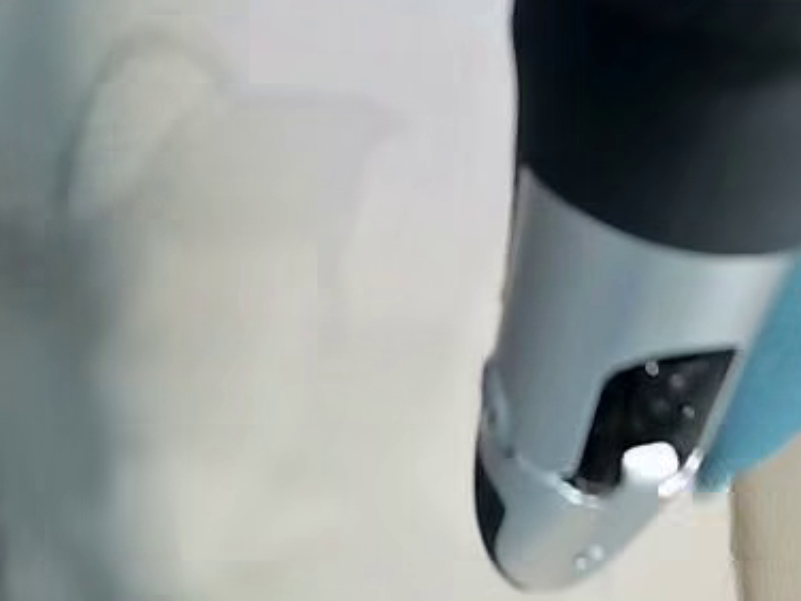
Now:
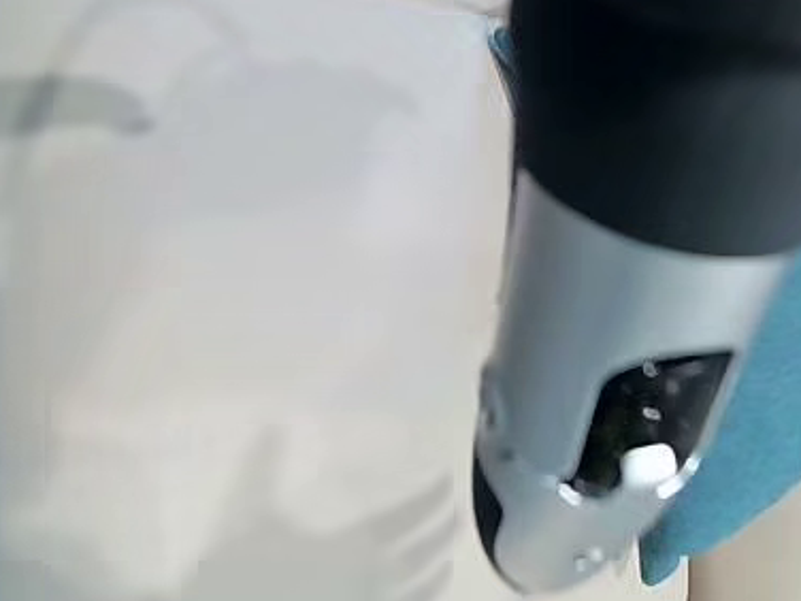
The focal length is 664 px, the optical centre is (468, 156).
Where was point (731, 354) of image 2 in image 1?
on the gripper
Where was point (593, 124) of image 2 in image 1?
on the gripper
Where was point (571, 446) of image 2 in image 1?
on the gripper
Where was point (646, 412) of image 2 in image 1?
on the gripper
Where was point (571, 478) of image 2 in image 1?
on the gripper
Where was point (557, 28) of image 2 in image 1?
on the gripper
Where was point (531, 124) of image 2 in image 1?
on the gripper
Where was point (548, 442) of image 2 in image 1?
on the gripper
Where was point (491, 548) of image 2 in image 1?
on the gripper
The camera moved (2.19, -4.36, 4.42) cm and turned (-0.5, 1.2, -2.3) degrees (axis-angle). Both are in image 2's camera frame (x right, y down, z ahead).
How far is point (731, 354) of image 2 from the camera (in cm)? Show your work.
Same point in image 1: it moves with the camera, so can't triangulate
Estimated depth ≈ 8.0 cm
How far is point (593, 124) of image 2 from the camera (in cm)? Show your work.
Same point in image 1: it moves with the camera, so can't triangulate
Estimated depth ≈ 6.7 cm
